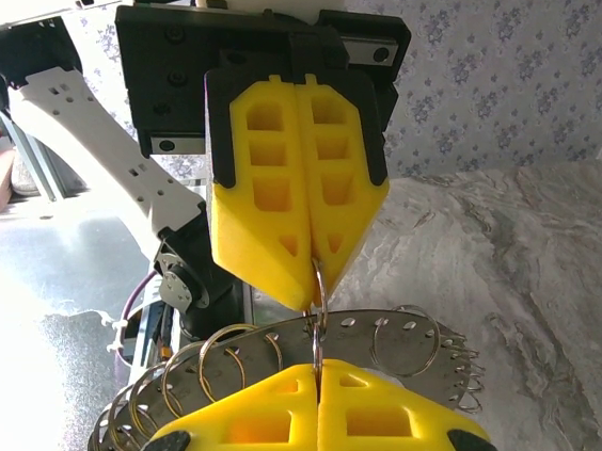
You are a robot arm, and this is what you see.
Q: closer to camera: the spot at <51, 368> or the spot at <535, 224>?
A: The spot at <51, 368>
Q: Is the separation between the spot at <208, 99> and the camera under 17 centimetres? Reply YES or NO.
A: YES
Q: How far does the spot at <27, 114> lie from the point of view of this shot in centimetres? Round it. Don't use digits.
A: Thirty-eight centimetres
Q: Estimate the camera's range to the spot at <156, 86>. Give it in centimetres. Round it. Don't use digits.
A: Fourteen centimetres
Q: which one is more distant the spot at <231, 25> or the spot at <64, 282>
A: The spot at <64, 282>
